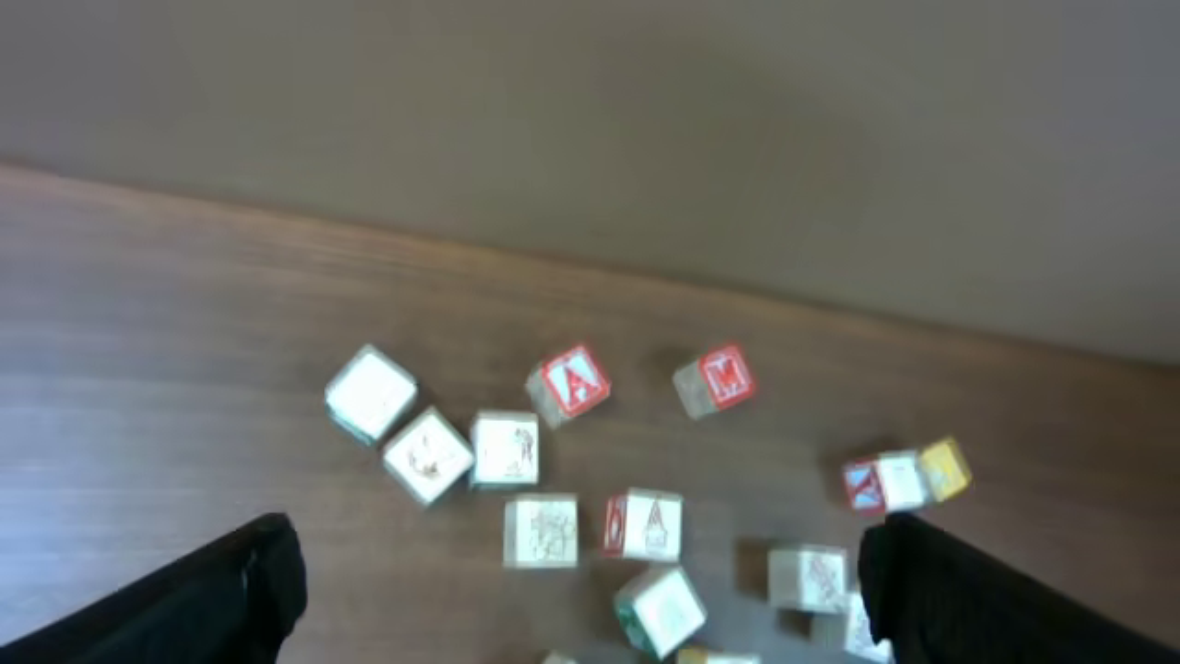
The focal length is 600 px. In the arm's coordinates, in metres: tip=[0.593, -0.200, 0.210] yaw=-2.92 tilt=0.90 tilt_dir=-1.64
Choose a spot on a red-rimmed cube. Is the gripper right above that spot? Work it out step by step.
Red-rimmed cube: pixel (714, 384)
Going straight down, the gripper lands at: (433, 566)
Error right in the image ≈ 0.141 m
Error up in the image ≈ 0.097 m
Image right, in the arm's axes = (cos(yaw), sin(yaw)) = (cos(-2.92), sin(-2.92)) = (-0.976, -0.220)
Image up, in the arm's axes = (-sin(yaw), cos(yaw)) = (0.220, -0.976)
Move = error right · image right + error up · image up = 0.141 · (-0.976, -0.220) + 0.097 · (0.220, -0.976) = (-0.116, -0.126) m
Target = tip + move = (0.593, -0.200) + (-0.116, -0.126) = (0.477, -0.326) m
Distance to move = √((-0.116)² + (-0.126)²) = 0.171 m
Lined up (within 0.02 m)? 0.171 ≥ 0.02, so no
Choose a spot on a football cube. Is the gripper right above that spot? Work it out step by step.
Football cube: pixel (646, 513)
Going straight down, the gripper lands at: (433, 566)
Error right in the image ≈ 0.098 m
Error up in the image ≈ 0.025 m
Image right, in the arm's axes = (cos(yaw), sin(yaw)) = (cos(-2.92), sin(-2.92)) = (-0.976, -0.220)
Image up, in the arm's axes = (-sin(yaw), cos(yaw)) = (0.220, -0.976)
Move = error right · image right + error up · image up = 0.098 · (-0.976, -0.220) + 0.025 · (0.220, -0.976) = (-0.090, -0.046) m
Target = tip + move = (0.593, -0.200) + (-0.090, -0.046) = (0.503, -0.246) m
Distance to move = √((-0.090)² + (-0.046)²) = 0.101 m
Lined up (within 0.02 m)? 0.101 ≥ 0.02, so no
